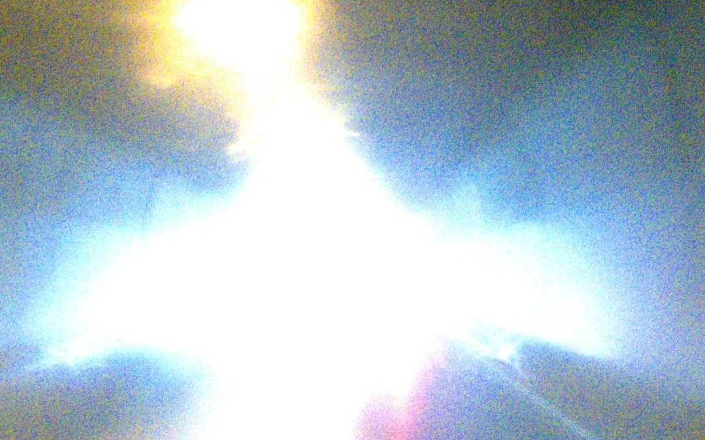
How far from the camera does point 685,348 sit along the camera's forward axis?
12286mm

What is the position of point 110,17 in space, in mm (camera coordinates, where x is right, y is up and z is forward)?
(-3426, 2733, 15241)

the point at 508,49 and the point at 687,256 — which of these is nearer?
the point at 687,256

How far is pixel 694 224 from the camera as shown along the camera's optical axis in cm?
1264

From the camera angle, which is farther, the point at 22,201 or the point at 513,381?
the point at 22,201

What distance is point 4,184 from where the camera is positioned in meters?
19.5

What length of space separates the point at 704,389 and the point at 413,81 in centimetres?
1109

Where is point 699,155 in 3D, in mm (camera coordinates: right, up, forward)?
(4028, 713, 12158)

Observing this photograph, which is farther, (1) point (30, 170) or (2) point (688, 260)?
(1) point (30, 170)

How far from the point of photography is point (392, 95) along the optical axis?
21573mm

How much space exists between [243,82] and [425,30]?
6.24 m

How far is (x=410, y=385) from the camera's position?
2547cm

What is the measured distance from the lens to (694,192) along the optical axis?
12633 mm

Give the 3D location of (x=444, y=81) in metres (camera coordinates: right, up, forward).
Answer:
(1.88, 2.67, 21.58)

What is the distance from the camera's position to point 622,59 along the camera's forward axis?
14.3m

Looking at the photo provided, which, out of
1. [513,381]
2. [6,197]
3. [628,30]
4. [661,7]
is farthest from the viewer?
[6,197]

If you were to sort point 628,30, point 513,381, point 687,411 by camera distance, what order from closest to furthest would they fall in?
point 687,411 < point 628,30 < point 513,381

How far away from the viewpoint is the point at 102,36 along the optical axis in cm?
1641

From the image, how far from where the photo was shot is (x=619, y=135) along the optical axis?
15.5 m

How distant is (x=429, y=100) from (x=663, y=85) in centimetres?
912

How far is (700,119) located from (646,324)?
11.0 feet

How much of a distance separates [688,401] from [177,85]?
43.4 feet

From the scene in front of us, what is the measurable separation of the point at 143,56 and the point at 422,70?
602 cm
